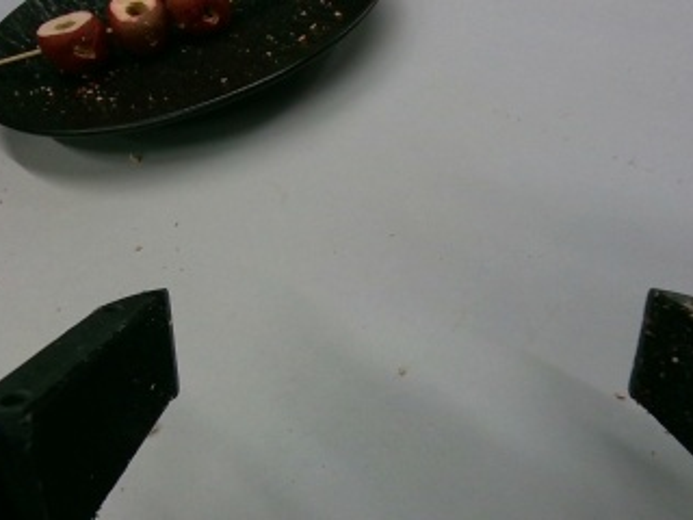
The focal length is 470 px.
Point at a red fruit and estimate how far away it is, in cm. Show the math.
Location: (74, 33)
Opposite edges: (44, 53), (104, 33)
Size in the image = √((104 − 44)² + (53 − 33)²) = 63 px
Physical size ≈ 2.8 cm
Depth = focal length × physical size ÷ size in the image = 470 × 2.8 ÷ 63 = 20.9 cm
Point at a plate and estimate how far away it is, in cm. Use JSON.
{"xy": [148, 92], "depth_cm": 20.8}
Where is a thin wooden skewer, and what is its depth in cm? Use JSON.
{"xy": [33, 53], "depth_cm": 23.5}
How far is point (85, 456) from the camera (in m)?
0.063
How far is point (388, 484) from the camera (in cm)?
10.8
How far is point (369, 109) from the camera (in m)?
0.194
